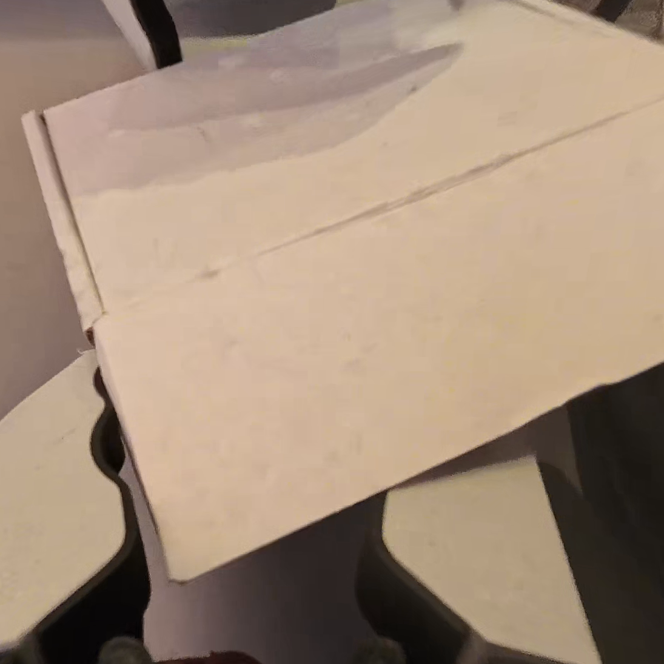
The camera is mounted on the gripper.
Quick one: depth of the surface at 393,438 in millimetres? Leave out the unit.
85
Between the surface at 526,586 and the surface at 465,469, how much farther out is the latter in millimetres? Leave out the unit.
20
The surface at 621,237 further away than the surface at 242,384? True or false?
true
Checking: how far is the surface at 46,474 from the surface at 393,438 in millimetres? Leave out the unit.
60
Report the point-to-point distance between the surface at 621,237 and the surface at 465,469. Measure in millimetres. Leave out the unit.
57
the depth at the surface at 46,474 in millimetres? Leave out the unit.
75
